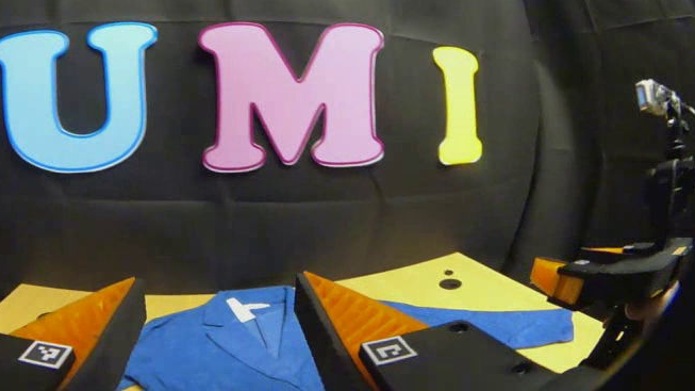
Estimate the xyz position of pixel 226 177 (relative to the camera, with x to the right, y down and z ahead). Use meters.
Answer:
(-0.232, -0.037, 0.625)

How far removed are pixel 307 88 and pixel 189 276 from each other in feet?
1.673

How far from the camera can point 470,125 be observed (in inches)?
33.73

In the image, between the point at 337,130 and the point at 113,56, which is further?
the point at 337,130

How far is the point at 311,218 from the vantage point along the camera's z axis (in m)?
0.723

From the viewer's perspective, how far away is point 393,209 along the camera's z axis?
80.1cm

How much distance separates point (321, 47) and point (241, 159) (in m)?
0.302

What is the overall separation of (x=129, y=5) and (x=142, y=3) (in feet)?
0.084

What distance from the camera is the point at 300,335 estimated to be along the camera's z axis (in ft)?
1.745

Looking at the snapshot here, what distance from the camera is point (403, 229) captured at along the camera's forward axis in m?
0.830

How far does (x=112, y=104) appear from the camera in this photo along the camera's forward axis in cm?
47.6

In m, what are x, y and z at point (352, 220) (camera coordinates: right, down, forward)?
(0.014, 0.062, 0.765)

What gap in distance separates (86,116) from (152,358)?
0.499 metres

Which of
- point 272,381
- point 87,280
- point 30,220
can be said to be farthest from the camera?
point 87,280

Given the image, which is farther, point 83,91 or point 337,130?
point 337,130

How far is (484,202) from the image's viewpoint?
3.060 ft

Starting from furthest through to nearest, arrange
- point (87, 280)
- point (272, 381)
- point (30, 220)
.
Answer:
point (87, 280) → point (30, 220) → point (272, 381)

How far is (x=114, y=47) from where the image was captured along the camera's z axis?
441 millimetres

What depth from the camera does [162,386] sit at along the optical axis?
1.165ft

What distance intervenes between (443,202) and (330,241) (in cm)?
31.1

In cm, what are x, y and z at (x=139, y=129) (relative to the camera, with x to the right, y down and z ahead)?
(-36.9, -12.9, 51.7)

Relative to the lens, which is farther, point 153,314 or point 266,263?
point 266,263

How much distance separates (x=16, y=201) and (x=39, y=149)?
0.491 feet
